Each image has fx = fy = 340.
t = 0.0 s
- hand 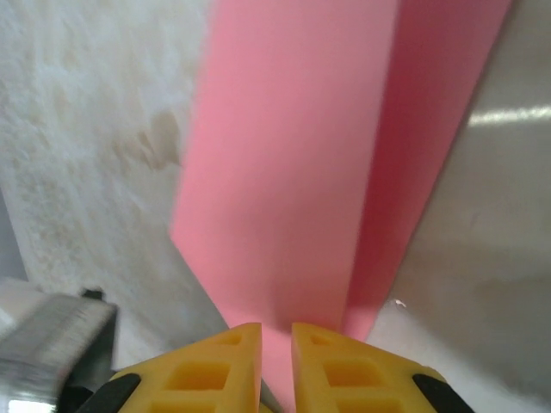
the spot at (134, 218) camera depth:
203 millimeters
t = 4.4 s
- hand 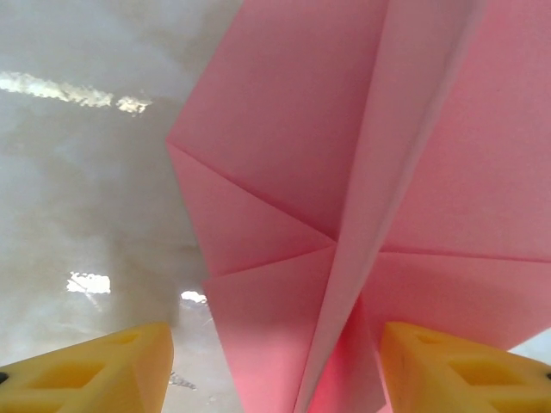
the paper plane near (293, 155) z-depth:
85 millimeters
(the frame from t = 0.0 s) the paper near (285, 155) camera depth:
105 millimeters
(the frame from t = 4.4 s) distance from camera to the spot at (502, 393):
57 millimeters
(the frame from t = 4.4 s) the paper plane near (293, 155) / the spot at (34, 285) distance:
76 millimeters
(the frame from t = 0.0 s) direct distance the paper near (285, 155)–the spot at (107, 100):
137 millimeters
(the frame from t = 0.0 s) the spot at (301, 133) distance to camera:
99 millimeters
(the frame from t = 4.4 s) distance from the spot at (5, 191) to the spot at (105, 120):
30 millimeters
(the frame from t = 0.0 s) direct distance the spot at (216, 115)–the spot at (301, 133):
40 millimeters
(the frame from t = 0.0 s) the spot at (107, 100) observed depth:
189 millimeters
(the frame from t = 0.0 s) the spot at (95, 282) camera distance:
293 millimeters
